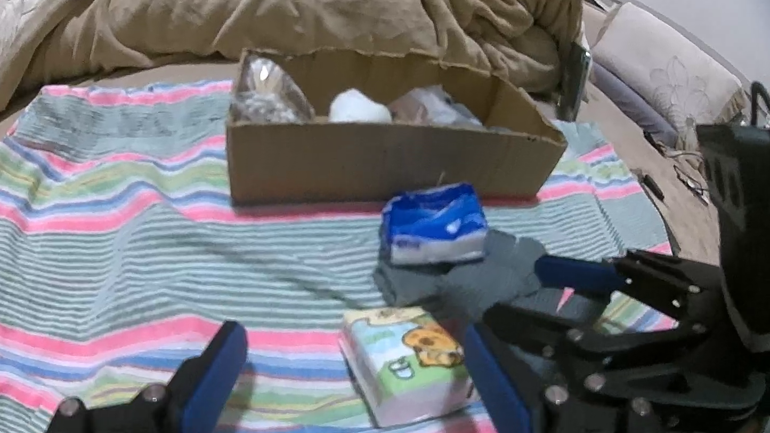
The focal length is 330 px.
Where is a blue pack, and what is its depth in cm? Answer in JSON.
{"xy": [429, 226], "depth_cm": 17.3}
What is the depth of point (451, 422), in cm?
11.7
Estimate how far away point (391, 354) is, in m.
0.128
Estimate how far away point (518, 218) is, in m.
0.241
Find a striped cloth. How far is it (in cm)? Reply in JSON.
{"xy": [107, 252], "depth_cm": 17.5}
